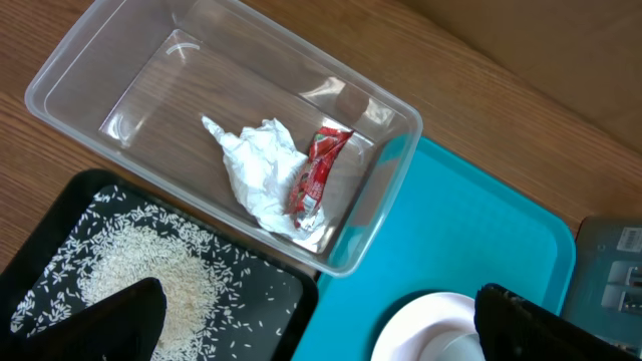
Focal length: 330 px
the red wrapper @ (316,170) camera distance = 36 cm
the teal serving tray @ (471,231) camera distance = 43 cm
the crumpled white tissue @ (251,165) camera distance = 34 cm
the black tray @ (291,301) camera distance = 37 cm
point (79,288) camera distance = 33 cm
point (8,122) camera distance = 34 cm
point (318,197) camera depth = 36 cm
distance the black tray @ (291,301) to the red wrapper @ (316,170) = 15 cm
